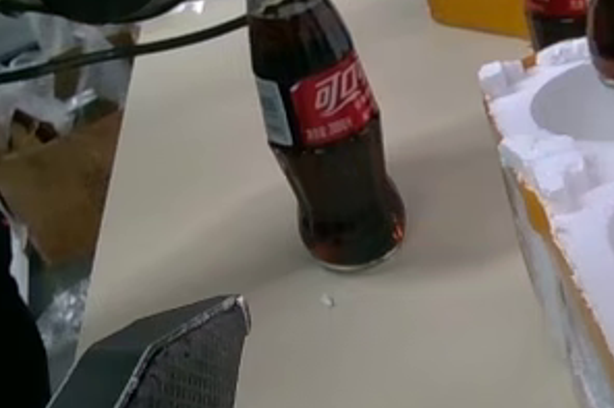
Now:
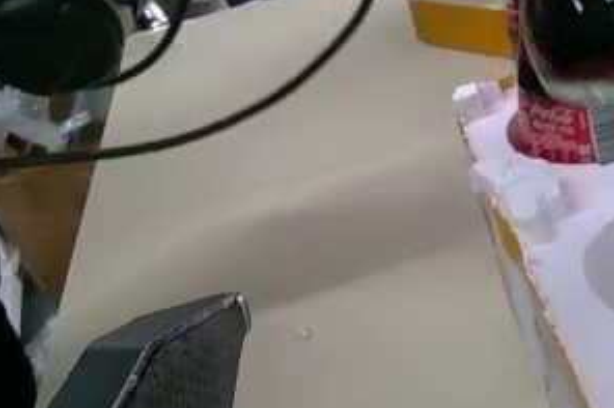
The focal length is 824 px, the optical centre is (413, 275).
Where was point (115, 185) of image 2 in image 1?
[137, 161]
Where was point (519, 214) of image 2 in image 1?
[547, 186]
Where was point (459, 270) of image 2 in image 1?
[478, 243]
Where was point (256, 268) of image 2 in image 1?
[280, 241]
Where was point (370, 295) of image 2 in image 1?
[392, 267]
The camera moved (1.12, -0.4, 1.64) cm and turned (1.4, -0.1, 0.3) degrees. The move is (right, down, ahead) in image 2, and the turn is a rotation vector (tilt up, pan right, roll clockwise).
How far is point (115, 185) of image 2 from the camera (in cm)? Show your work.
In image 1: (137, 161)
Lens distortion: small
Without the rotation = (137, 161) rotated by (-1.4, 0.1, -0.3) degrees = (139, 183)
Disparity in x = 139 - 115 = 24 px
Pixels from centre = 139 - 413 = -274 px
Depth = (focal length × move right - pixels from centre × move ahead) / disparity = (824 × 1.12 - (-274) × 1.64) / 24 = (922.88 - (-449.36)) / 24 = 1372.24 / 24 = 57.2 cm
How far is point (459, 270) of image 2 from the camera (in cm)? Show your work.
In image 1: (478, 243)
Lens distortion: small
Without the rotation = (478, 243) rotated by (-1.4, 0.1, -0.3) degrees = (479, 263)
Disparity in x = 479 - 459 = 20 px
Pixels from centre = 479 - 413 = 66 px
Depth = (focal length × move right - pixels from centre × move ahead) / disparity = (824 × 1.12 - 66 × 1.64) / 20 = (922.88 - 108.24) / 20 = 814.64 / 20 = 40.7 cm
